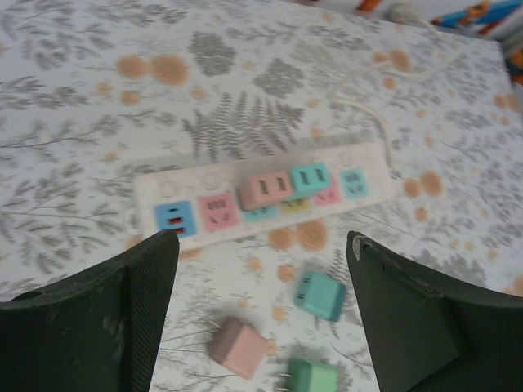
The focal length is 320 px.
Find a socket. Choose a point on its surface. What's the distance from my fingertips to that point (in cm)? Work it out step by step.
Where the fingertips would meet: pixel (261, 237), depth ~ 14.9 cm
Socket: pixel (186, 185), depth ~ 31.1 cm
Ahead = object depth - fingertip depth = 31.1 - 14.9 = 16.2 cm
Right of the fingertips ~ -7.1 cm
Down from the fingertips ~ -2.9 cm
Total distance = sqrt(ahead**2 + right**2 + down**2) = sqrt(16.2**2 + (-7.1)**2 + (-2.9)**2) = 17.9 cm
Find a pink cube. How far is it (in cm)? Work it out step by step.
Position in the image: (239, 347)
Edges: (216, 333), (260, 360)
Size in the image = sqrt((260 - 216)**2 + (360 - 333)**2) = 52 px
True size ~ 4.9 cm
Distance = focal length * true size / size in the image = 320 * 4.9 / 52 = 30.2 cm
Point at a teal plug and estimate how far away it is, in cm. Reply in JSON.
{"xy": [310, 178], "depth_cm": 30.7}
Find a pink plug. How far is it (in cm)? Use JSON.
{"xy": [265, 189], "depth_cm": 28.8}
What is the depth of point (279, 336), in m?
0.337
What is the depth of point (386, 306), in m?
0.099
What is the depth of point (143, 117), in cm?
34.3
